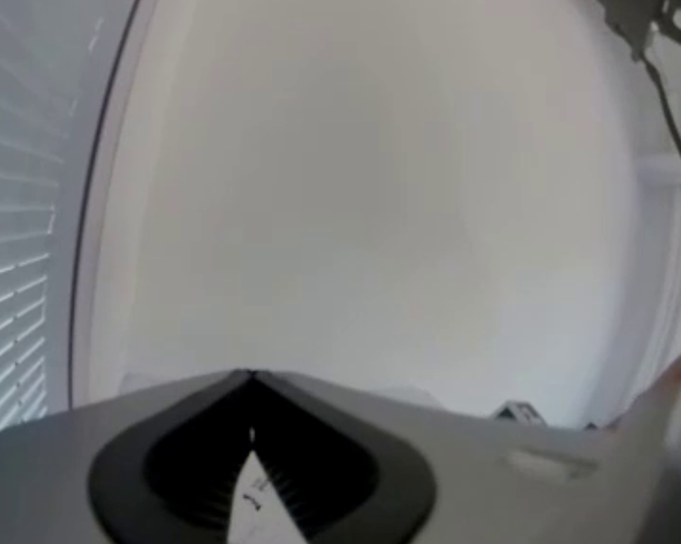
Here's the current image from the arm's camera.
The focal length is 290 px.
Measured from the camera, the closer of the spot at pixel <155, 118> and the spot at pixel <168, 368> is the spot at pixel <155, 118>.
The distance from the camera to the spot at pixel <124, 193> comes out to 0.394m.
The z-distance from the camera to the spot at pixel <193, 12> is 0.360m.
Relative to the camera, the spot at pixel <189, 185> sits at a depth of 0.453m.
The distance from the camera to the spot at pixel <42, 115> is 0.113m.
